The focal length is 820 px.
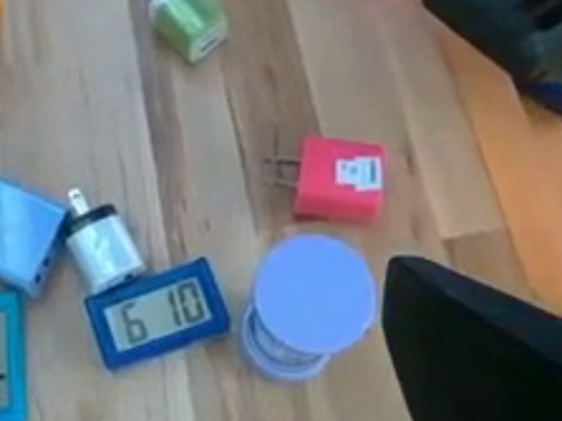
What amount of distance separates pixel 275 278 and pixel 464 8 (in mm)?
126

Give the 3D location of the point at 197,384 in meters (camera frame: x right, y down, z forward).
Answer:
(-0.041, 0.082, 0.392)

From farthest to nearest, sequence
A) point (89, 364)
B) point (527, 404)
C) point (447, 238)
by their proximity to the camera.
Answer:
point (447, 238) → point (89, 364) → point (527, 404)

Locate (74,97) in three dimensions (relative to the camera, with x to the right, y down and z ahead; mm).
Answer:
(-112, -62, 432)

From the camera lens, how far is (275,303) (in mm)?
307

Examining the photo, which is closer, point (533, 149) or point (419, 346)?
point (419, 346)

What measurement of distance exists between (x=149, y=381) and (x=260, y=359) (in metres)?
0.053

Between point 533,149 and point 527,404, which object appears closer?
point 527,404

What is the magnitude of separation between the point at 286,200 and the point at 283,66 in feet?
0.250

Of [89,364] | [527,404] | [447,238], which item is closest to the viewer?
[527,404]

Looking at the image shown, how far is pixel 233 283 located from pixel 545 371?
330mm

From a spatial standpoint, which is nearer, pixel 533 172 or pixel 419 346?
pixel 419 346

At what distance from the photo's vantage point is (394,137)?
0.441 m

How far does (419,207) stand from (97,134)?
0.168 metres

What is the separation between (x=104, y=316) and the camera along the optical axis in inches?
15.17

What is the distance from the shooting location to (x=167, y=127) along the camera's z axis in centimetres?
43.2

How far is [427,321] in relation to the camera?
0.103 metres

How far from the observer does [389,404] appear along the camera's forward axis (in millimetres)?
399

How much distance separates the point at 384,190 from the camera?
1.415 ft

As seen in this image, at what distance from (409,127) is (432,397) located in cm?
35.0

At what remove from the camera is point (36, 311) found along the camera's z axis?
0.394 metres

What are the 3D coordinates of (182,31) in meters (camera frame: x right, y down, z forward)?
(-0.051, -0.093, 0.421)

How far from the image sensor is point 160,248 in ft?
1.348
